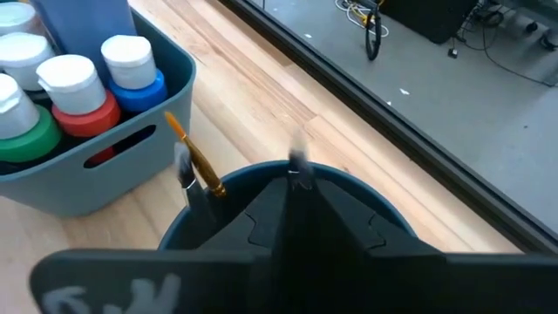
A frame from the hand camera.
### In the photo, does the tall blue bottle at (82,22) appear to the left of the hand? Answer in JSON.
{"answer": true}

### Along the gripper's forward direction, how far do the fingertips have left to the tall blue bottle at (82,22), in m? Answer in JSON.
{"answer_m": 0.079}

